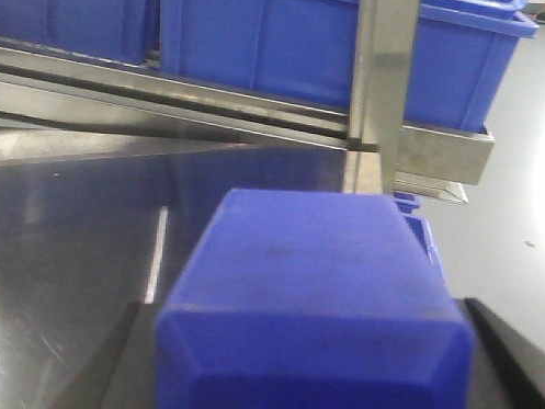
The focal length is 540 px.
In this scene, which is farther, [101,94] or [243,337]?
[101,94]

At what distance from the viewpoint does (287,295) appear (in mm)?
78

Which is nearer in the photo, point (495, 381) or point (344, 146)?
point (495, 381)

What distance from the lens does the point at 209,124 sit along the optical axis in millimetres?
689

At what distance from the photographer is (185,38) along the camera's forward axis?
2.326 ft

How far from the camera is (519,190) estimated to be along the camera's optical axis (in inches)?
84.18

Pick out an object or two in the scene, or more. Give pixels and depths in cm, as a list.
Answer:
- shelf (434, 154): 70.4 cm

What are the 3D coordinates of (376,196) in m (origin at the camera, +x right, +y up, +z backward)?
(0.023, 0.002, -0.118)

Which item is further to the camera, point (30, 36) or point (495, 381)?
point (30, 36)

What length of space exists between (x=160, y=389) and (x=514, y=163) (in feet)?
8.292

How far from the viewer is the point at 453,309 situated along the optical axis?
7.4 cm

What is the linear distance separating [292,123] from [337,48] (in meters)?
0.111

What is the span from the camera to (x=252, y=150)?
2.158 ft

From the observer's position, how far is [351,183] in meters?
0.589

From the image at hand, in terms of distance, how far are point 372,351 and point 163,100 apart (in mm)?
682

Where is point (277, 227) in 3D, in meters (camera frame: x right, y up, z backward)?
(0.001, -0.004, -0.103)

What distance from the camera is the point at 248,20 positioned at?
2.245 ft

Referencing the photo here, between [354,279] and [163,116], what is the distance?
63.8cm
